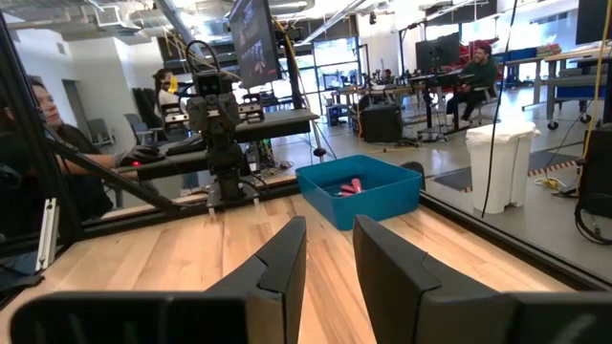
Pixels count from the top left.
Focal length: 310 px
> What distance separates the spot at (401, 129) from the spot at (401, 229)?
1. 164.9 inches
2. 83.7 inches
1
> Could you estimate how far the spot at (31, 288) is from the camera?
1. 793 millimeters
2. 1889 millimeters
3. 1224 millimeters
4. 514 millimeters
4
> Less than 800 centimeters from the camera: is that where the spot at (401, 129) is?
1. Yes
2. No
1
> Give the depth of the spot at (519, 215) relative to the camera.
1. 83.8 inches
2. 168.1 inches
1
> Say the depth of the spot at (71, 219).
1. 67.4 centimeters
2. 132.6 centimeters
1
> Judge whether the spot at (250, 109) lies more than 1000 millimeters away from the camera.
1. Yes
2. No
2
